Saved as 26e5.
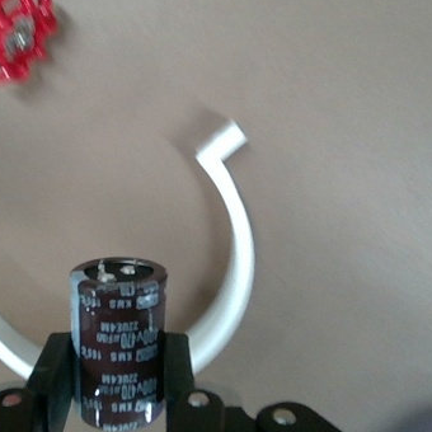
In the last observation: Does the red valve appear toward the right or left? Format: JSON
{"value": "left"}
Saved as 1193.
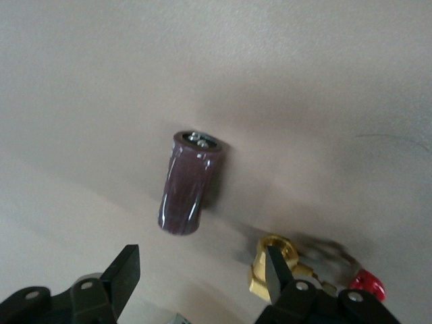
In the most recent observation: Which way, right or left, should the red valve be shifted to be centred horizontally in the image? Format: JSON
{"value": "left"}
